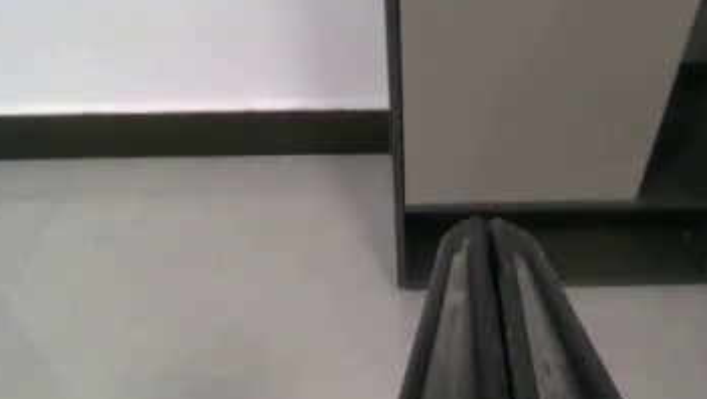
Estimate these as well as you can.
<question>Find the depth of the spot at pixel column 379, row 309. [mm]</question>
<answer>around 592 millimeters</answer>
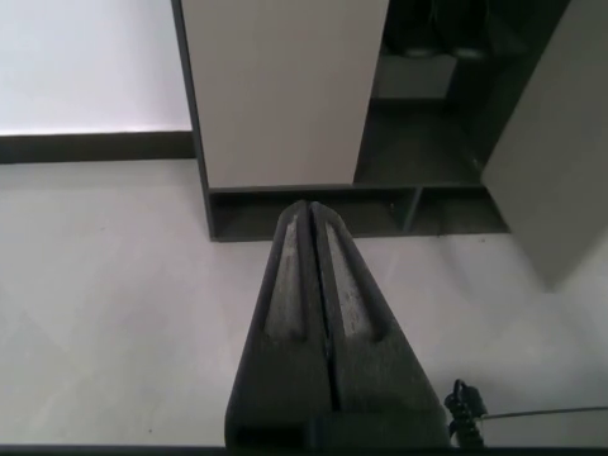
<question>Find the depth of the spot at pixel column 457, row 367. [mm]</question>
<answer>around 510 millimeters</answer>
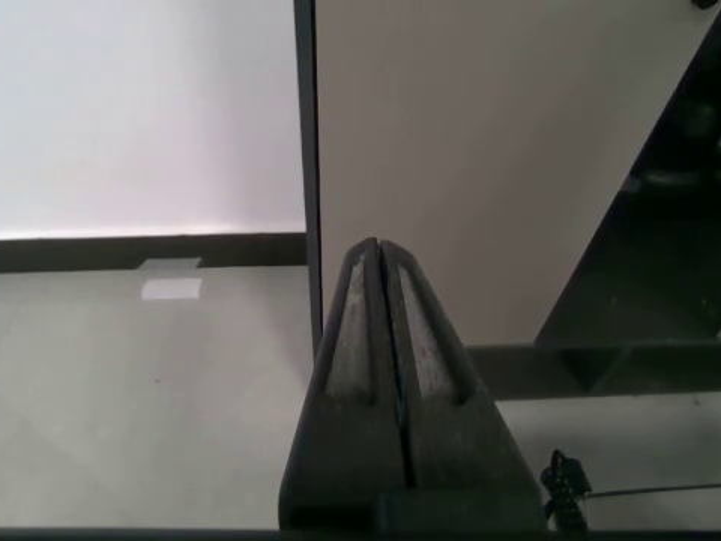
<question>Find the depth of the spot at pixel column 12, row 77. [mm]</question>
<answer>around 434 millimeters</answer>
